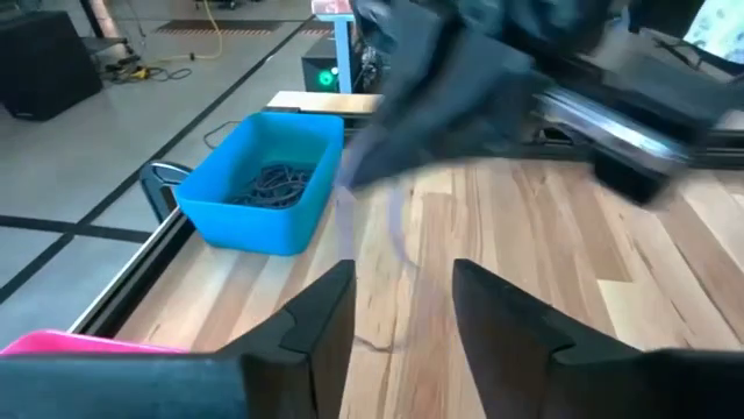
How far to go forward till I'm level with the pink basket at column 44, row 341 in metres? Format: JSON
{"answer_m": 0.098}
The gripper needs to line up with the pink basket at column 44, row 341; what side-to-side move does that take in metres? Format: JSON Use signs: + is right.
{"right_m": -0.221}
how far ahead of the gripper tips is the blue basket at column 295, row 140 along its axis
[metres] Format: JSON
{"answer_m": 0.397}
